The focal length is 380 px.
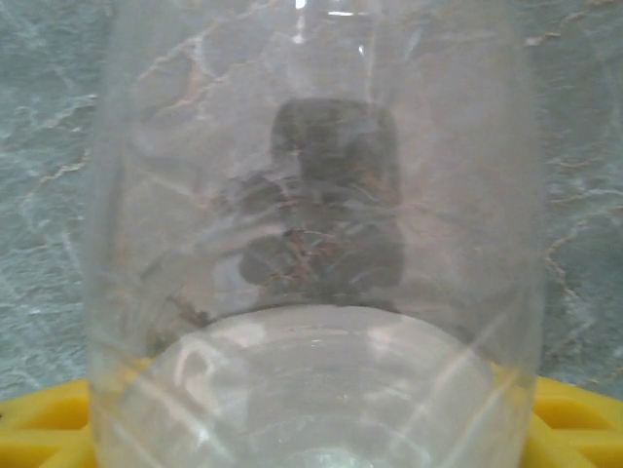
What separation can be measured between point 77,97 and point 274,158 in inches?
1.81

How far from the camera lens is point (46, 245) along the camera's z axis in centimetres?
9.0

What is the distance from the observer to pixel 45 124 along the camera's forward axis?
85mm

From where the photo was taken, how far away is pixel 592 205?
0.095m

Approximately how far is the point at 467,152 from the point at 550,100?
0.075 feet

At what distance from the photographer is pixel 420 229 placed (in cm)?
9.3

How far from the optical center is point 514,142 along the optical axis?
0.091 meters

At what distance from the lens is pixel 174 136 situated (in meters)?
0.087

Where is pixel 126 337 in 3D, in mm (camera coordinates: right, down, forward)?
(-47, 26, 93)

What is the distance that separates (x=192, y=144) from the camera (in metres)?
0.087

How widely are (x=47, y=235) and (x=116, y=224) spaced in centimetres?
1.7

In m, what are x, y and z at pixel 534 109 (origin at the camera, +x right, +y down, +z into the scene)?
(0.052, -0.029, 0.090)

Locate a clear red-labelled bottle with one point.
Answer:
(311, 195)

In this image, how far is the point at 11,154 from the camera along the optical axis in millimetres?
86

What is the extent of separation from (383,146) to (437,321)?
4.6 cm
